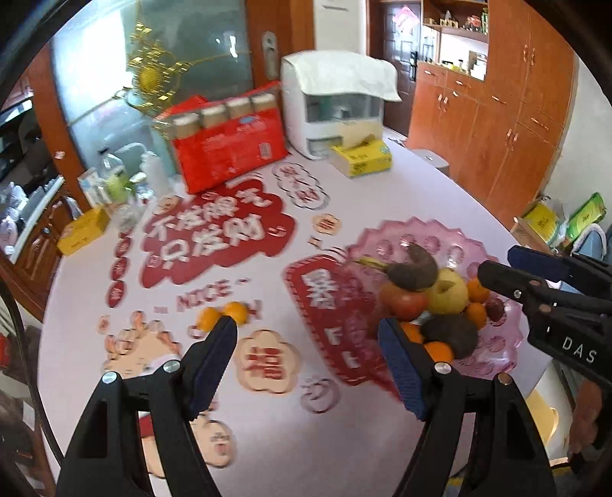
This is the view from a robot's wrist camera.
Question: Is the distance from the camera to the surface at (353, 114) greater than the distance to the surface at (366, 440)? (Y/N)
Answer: Y.

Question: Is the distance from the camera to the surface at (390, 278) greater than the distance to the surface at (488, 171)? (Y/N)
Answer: N.

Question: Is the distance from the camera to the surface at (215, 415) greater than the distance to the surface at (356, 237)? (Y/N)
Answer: N.

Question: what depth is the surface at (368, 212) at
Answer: 17.8 in.

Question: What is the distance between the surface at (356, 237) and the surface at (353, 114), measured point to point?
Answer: 14.5 in.

